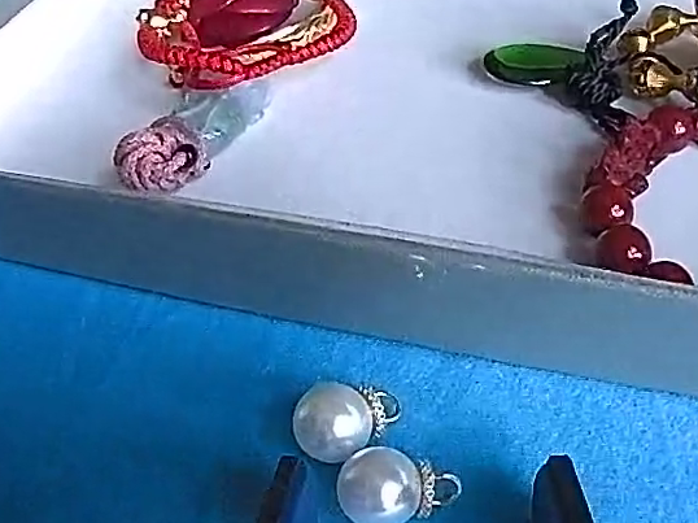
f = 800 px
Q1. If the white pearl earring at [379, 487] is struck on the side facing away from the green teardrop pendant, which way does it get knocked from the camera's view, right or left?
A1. right

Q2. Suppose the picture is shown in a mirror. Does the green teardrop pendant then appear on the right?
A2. no

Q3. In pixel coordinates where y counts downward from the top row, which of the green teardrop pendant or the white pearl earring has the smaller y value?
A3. the green teardrop pendant

